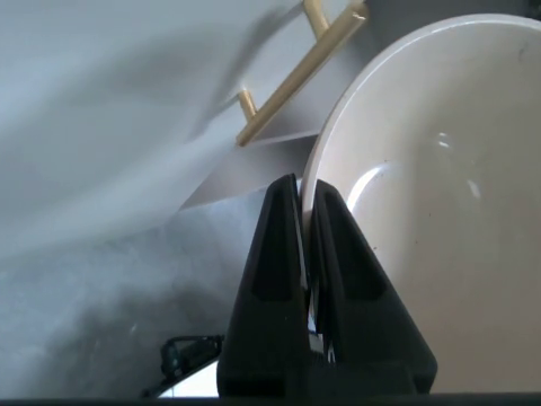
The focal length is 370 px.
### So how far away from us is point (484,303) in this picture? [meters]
about 0.163 meters

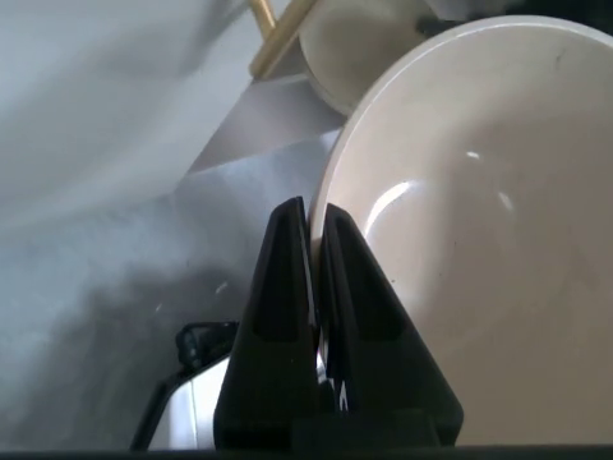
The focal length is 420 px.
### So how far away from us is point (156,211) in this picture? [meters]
about 0.712 meters

